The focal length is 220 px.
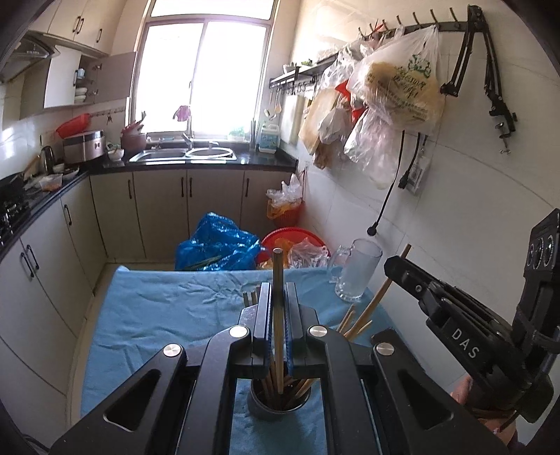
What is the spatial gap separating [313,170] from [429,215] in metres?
0.763

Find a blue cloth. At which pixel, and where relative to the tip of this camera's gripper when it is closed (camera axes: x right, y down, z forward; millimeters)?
[158, 315], offset (-259, 142, 257)

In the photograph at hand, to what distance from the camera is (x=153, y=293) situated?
1.426 ft

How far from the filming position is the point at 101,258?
121.2cm

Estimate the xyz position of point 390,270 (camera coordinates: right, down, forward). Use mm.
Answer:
(91, 30, 156)

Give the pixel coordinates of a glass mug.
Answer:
(357,271)

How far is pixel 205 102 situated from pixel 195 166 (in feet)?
2.551

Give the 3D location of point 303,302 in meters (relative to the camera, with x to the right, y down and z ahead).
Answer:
(0.061, 0.169, 0.510)

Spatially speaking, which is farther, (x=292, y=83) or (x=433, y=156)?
(x=292, y=83)

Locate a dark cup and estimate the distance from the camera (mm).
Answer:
[261,408], 219 mm

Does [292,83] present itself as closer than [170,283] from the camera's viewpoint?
No

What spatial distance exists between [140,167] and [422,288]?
1434 millimetres

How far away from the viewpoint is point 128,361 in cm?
27.4

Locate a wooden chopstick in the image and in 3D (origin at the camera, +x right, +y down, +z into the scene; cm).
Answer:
[277, 273], at (0.0, 2.1, 11.4)

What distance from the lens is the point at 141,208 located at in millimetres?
1224

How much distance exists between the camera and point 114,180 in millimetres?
1064

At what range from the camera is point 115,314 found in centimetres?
35.0

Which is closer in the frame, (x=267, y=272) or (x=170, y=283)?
(x=170, y=283)

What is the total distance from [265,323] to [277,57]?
1997 millimetres

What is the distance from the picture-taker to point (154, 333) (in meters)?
0.349

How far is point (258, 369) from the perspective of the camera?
6.8cm
